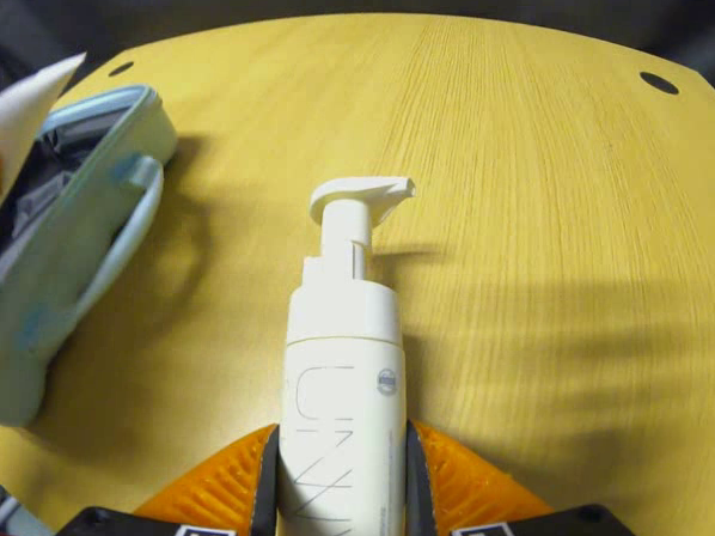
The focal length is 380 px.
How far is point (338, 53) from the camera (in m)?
0.418
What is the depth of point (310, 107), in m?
0.348
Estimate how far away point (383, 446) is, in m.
0.113
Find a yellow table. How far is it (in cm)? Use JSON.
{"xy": [594, 194], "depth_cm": 24.3}
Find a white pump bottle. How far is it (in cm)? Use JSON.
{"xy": [344, 408], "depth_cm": 11.6}
